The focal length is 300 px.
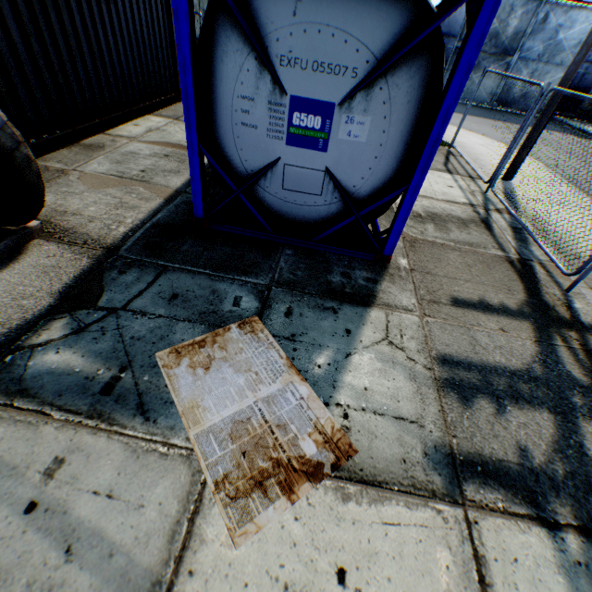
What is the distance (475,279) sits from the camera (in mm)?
4383

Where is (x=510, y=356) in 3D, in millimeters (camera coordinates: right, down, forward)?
(2412, 682, 3334)

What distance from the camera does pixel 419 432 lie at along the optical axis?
99.8 inches

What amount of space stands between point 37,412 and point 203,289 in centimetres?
178

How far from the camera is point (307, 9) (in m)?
2.81

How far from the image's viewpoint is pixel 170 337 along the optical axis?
290 cm

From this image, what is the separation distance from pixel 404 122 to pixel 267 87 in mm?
1553

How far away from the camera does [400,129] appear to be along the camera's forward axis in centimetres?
335

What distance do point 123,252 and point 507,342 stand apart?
482cm

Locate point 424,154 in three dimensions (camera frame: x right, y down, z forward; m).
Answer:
(1.45, -1.61, 3.36)

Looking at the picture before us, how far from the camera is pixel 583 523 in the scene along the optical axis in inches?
86.4

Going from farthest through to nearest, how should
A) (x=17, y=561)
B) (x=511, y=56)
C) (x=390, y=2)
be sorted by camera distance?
(x=511, y=56) > (x=390, y=2) > (x=17, y=561)

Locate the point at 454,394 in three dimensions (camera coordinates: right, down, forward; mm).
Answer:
(1536, 954, 2865)

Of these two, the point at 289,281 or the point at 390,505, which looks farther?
the point at 289,281

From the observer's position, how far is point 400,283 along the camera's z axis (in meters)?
4.06

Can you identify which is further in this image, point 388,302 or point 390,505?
point 388,302

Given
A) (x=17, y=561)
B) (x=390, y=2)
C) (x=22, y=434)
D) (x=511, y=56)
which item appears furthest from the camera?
(x=511, y=56)

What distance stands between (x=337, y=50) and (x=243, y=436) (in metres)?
3.67

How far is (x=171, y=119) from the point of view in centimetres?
814

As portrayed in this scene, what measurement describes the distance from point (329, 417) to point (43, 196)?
395cm

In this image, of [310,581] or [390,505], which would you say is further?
[390,505]

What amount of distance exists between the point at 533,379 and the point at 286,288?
9.39ft

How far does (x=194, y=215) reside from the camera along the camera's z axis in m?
4.32
